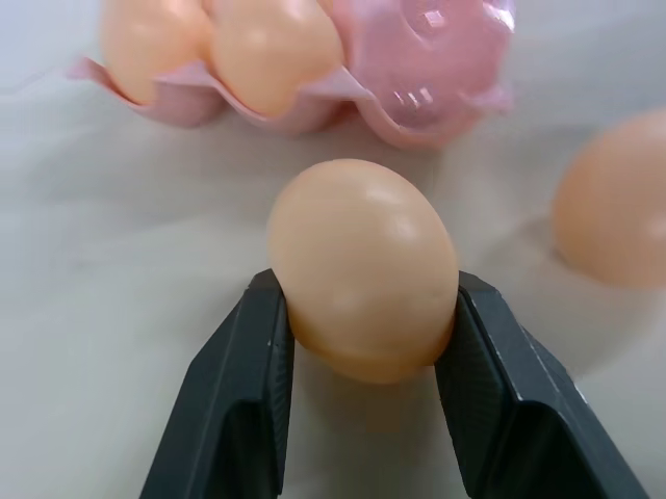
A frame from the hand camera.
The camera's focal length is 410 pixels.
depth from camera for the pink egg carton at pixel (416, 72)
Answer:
about 11 centimeters
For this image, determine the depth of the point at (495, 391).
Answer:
about 6 centimeters
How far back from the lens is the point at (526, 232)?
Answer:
about 11 centimeters
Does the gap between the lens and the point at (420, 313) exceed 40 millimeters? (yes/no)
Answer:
yes
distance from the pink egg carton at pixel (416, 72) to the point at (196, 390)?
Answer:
about 10 centimeters
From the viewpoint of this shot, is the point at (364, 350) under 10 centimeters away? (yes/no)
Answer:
yes
